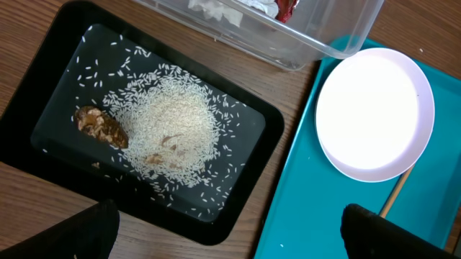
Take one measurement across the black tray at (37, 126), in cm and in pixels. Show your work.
Real size ~ 27.1 cm
Edge pixels: (27, 71), (250, 191)
Size in the image = sqrt((250 - 27)**2 + (191 - 71)**2) = 253 px
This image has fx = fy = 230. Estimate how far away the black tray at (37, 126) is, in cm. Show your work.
Depth = focal length * real size / size in the image = 230 * 27.1 / 253 = 24.6 cm
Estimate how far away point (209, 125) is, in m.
0.30
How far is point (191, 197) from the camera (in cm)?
30.8
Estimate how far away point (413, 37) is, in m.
0.35
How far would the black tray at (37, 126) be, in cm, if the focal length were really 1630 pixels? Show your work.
Depth = focal length * real size / size in the image = 1630 * 27.1 / 253 = 174.6 cm
